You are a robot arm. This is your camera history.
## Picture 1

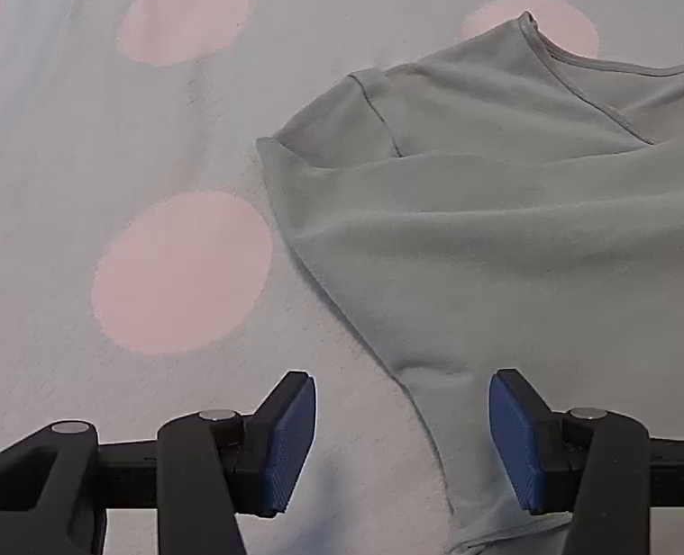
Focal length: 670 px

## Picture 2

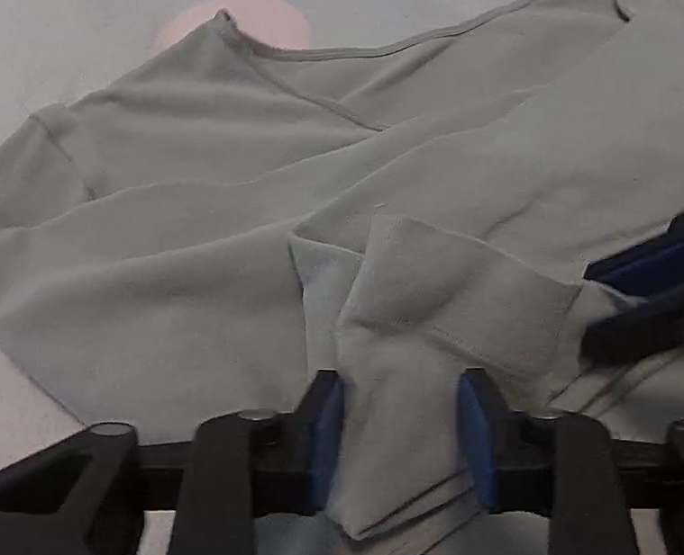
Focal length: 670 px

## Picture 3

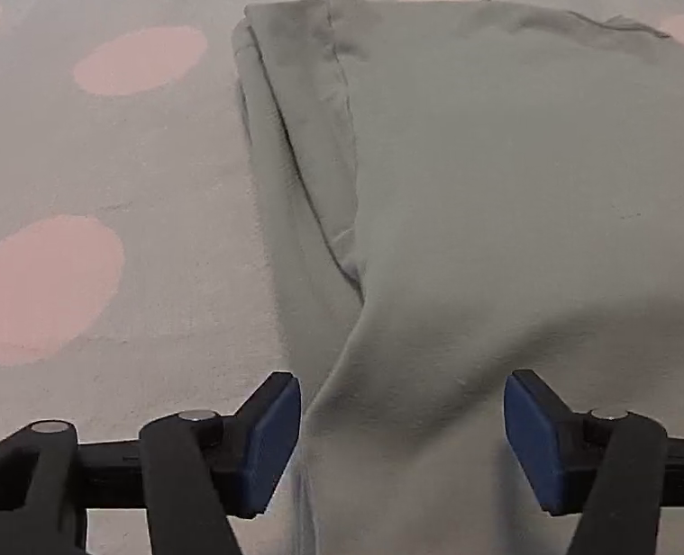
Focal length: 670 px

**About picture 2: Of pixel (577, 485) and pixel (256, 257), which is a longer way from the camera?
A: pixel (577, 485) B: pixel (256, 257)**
B

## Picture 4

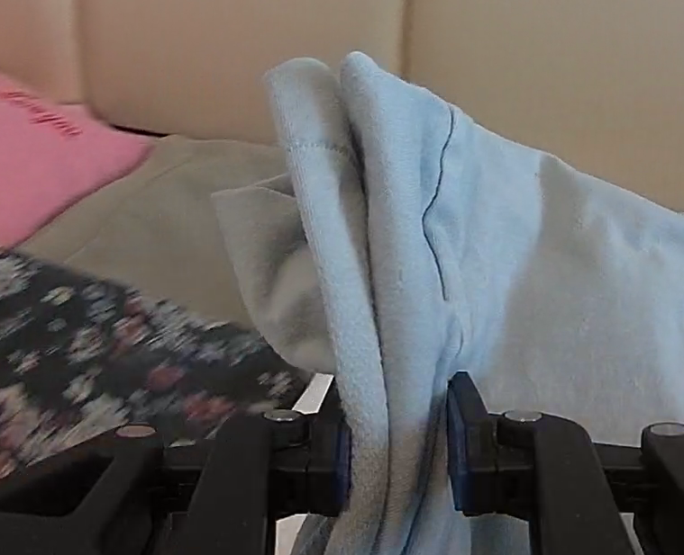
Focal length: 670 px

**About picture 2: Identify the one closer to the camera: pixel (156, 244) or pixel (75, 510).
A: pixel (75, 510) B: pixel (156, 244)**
A

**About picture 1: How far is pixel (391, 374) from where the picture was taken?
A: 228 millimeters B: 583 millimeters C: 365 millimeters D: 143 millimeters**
A

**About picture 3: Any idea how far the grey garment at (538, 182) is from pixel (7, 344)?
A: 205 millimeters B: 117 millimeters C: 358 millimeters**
A

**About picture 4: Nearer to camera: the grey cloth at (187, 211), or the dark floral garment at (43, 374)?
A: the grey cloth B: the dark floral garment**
B

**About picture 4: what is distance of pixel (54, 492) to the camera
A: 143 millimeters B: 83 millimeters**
B

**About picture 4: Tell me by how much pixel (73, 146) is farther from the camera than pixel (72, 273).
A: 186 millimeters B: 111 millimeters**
A

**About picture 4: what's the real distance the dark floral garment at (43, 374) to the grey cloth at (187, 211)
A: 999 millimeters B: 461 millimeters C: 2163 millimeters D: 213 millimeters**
D

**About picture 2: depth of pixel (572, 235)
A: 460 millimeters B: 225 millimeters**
B

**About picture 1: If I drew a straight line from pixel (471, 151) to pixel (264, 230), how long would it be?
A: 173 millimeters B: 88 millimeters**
B

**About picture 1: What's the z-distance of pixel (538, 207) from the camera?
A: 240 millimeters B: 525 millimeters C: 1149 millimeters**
A

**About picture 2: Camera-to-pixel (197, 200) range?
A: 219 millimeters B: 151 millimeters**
A

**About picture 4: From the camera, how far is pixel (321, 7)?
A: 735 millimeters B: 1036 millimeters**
A

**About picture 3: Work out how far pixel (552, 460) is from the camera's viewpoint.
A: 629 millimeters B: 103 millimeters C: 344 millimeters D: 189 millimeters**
B

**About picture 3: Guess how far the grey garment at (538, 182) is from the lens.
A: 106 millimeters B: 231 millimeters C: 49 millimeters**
B

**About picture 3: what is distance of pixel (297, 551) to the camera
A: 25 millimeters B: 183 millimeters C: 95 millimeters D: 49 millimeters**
B

